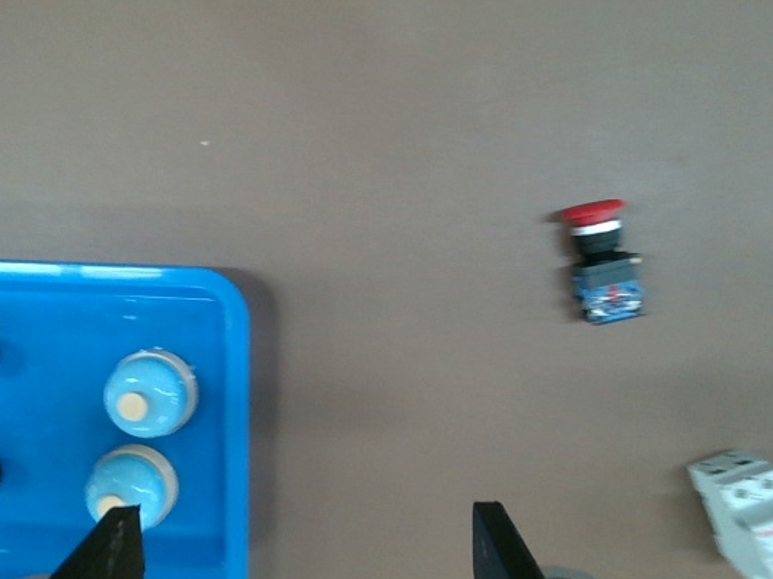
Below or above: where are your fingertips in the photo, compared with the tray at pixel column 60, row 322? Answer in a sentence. In the photo, the fingertips are below the tray at pixel column 60, row 322.
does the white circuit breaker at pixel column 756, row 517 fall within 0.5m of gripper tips Yep
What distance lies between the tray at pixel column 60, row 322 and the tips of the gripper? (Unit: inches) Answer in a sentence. The distance from the fingertips to the tray at pixel column 60, row 322 is 13.4in.
